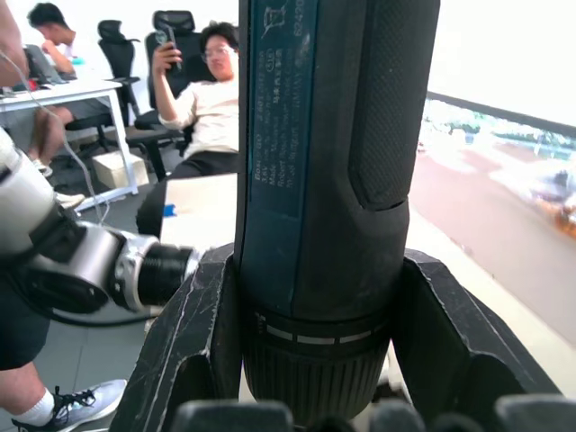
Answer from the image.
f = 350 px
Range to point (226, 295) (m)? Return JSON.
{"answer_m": 0.072}
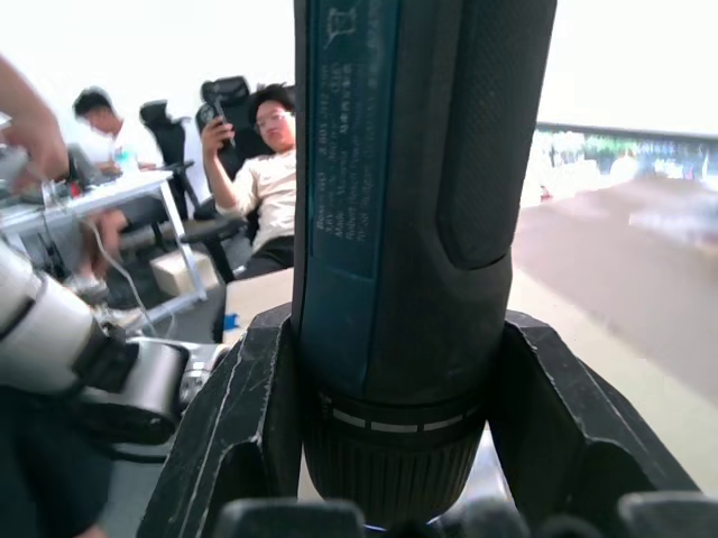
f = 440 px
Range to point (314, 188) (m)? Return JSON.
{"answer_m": 0.064}
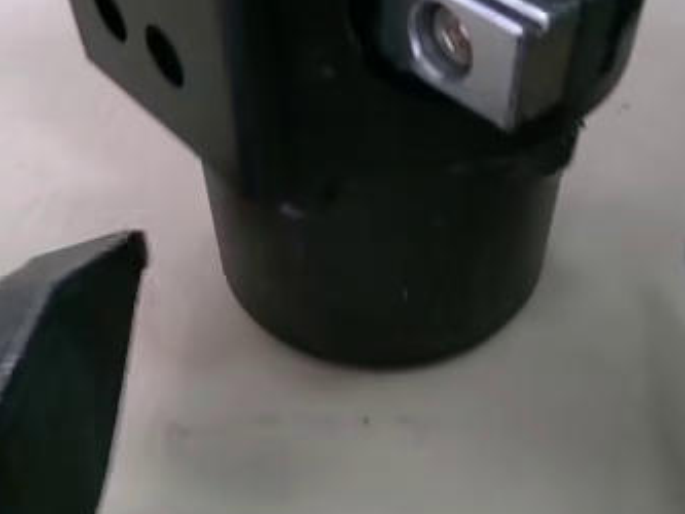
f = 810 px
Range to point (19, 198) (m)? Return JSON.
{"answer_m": 0.127}
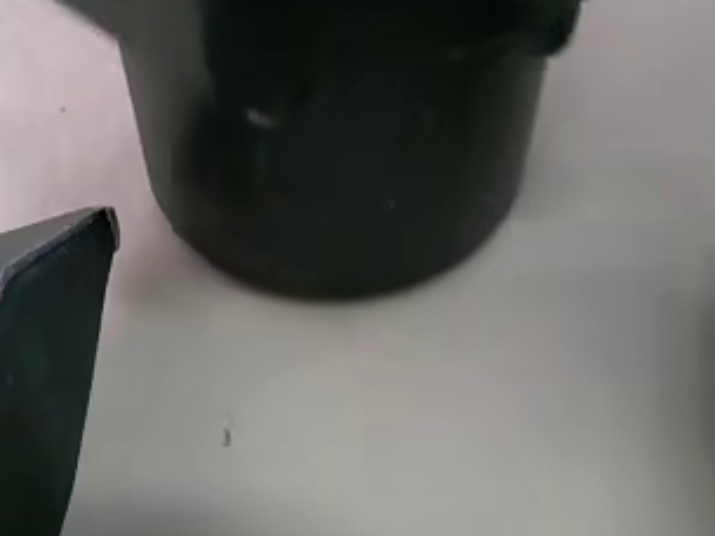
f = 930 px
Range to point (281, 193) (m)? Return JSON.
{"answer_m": 0.094}
